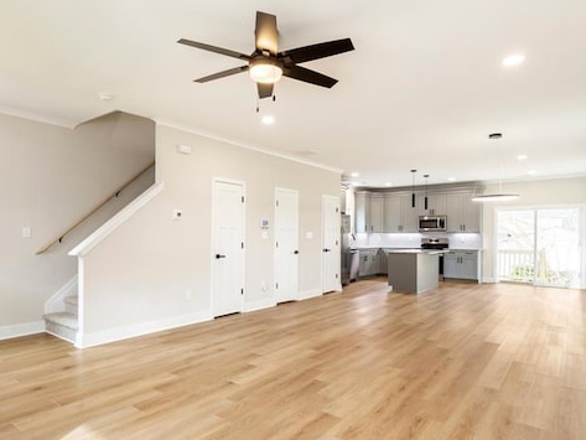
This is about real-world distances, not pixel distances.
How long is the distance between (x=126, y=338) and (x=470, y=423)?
3743 mm

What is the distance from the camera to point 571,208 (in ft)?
30.5

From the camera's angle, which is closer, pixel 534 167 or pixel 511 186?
pixel 534 167

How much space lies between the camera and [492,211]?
10254 mm

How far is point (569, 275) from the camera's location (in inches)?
368

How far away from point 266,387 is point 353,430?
91 centimetres

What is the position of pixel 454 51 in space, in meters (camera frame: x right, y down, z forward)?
(1.32, -1.38, 3.09)

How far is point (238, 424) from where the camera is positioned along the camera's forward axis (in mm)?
2452

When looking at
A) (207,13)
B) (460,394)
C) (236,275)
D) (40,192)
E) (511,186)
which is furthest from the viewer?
(511,186)

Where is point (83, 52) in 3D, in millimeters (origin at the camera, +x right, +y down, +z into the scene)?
(-1780, -1414, 3070)

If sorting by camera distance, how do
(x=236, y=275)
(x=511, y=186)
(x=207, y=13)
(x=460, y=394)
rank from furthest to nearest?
(x=511, y=186) → (x=236, y=275) → (x=460, y=394) → (x=207, y=13)

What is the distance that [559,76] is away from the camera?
3.56 meters

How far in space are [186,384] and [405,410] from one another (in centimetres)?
179

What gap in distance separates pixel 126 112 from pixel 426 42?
3.51 metres

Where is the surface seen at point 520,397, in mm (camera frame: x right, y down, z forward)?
(1825, 1427, 2954)

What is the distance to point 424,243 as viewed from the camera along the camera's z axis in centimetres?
1143

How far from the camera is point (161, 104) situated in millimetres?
4285

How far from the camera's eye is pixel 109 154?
5.71 metres

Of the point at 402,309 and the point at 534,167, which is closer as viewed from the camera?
the point at 402,309

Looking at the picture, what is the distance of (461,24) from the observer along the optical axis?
8.83 ft

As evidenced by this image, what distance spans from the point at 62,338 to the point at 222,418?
3.00 meters

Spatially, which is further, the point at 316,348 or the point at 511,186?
the point at 511,186

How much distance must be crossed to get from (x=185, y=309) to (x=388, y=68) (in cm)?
398
